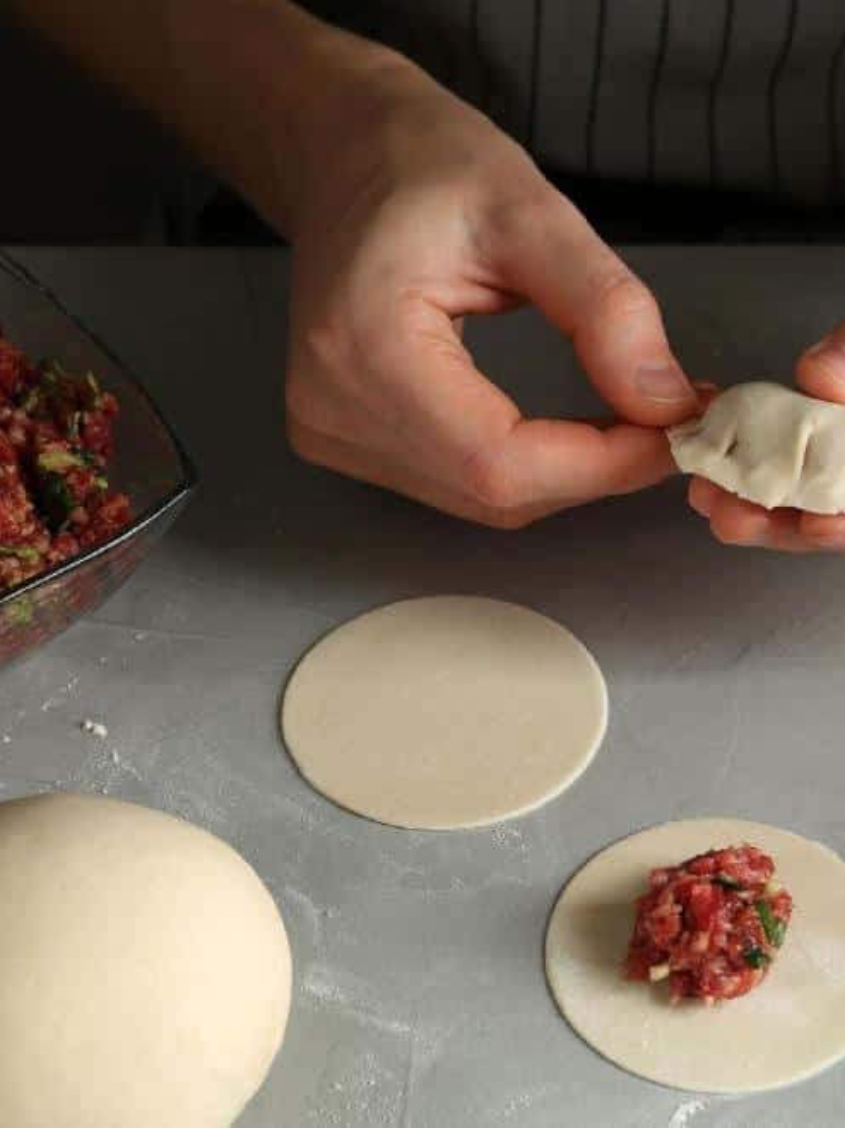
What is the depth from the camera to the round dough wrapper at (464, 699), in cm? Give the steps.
Opposite edges: (279, 713), (608, 713)
Physical size parallel to the image plane ≈ 9.0 cm
Size in pixels = 608 - 279 = 329 px
Focal length ≈ 2560 px
Distance from the camera = focal length × physical size / size in pixels = 2560 × 9.0 / 329 = 70.0 cm
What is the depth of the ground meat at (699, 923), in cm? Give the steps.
Opposite edges: (632, 923), (790, 923)
Physical size parallel to the image plane ≈ 3.9 cm
Size in pixels = 790 - 632 = 158 px
Distance from the camera = focal length × physical size / size in pixels = 2560 × 3.9 / 158 = 63.2 cm
